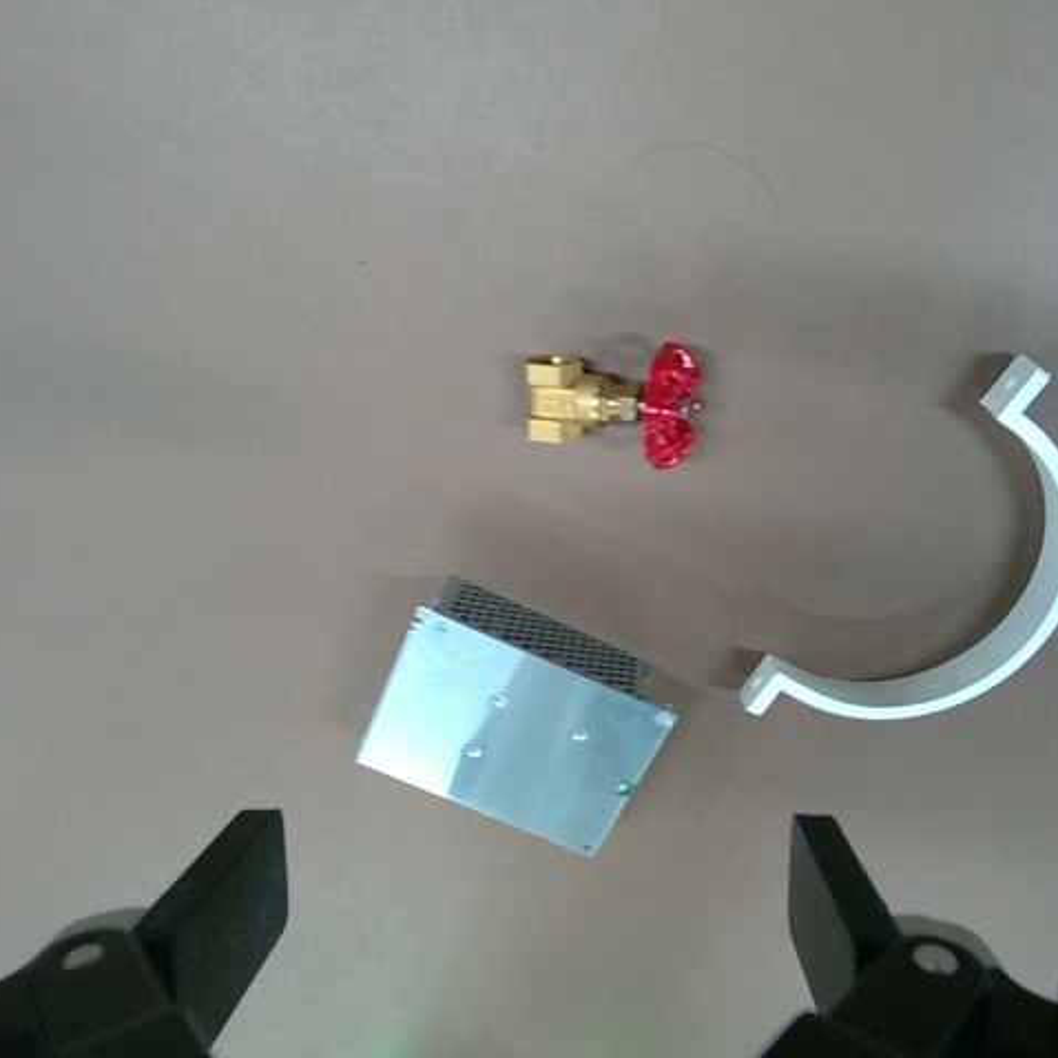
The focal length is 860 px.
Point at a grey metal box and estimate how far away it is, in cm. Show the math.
Position in the image: (512, 716)
Edge pixels: (395, 664), (643, 772)
Apparent size = √((643 − 395)² + (772 − 664)²) = 270 px
Actual size ≈ 12.9 cm
Depth = focal length × actual size ÷ apparent size = 860 × 12.9 ÷ 270 = 41.1 cm
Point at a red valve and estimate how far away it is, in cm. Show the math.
Position in the image: (676, 377)
Edge pixels: (671, 344), (671, 468)
Apparent size = 468 − 344 = 124 px
Actual size ≈ 5.0 cm
Depth = focal length × actual size ÷ apparent size = 860 × 5.0 ÷ 124 = 34.7 cm
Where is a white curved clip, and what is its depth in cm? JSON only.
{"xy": [979, 669], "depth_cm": 40.1}
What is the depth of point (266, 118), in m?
0.351
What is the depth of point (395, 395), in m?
0.392
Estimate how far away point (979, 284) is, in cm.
35.4
